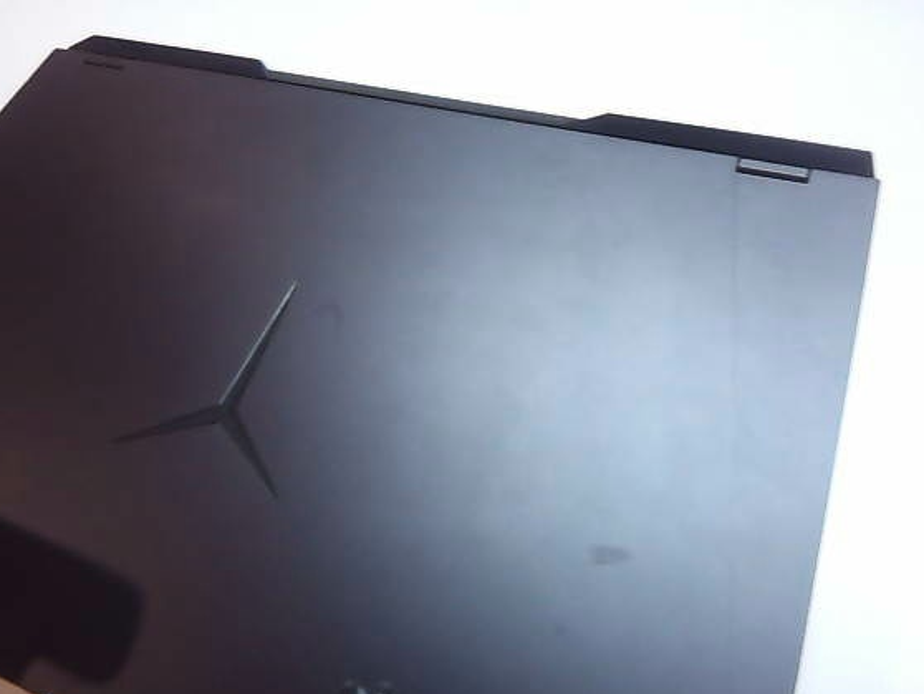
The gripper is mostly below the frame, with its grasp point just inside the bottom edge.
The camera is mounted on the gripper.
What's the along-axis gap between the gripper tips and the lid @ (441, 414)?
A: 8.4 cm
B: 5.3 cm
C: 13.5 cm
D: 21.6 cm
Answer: C
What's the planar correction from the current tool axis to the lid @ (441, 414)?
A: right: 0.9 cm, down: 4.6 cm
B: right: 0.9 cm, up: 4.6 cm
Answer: A
